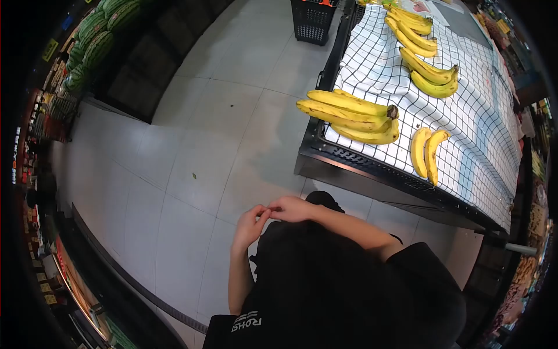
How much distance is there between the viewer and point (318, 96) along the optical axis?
0.42 m

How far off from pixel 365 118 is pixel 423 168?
26.2 centimetres

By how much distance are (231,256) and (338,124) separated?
41.7cm

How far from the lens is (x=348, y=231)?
1.178 feet

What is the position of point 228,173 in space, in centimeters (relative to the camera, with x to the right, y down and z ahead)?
(-47.9, -3.3, 139.9)

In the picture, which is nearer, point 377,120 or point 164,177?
point 377,120

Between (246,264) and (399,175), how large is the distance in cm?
55.7

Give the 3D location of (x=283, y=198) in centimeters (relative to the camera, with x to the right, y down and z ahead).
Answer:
(-0.9, 5.3, 45.1)

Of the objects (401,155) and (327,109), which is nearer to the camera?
(327,109)

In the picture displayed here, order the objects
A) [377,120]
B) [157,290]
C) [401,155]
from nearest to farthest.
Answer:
1. [377,120]
2. [401,155]
3. [157,290]

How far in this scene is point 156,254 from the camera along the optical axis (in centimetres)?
131.4

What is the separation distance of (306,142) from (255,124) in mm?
932

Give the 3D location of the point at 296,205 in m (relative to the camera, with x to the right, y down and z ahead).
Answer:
(0.021, 0.066, 0.427)

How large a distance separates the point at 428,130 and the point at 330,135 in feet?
1.15

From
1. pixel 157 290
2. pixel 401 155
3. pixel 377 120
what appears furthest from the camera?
pixel 157 290

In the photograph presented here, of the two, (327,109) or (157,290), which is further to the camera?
(157,290)

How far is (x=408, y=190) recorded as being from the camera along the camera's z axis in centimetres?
56.6

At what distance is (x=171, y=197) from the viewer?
4.569ft

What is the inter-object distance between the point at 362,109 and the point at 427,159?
280 mm

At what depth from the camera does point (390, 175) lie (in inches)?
20.81

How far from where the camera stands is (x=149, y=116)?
1.40 metres

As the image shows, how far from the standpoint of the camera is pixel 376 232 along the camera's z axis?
0.34 metres

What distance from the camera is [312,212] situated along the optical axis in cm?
40.9
